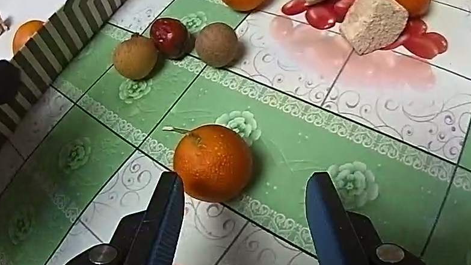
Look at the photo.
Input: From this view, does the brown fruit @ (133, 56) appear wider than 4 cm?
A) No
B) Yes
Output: A) No
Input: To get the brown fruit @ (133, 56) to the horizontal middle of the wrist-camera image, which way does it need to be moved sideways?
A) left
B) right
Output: B) right
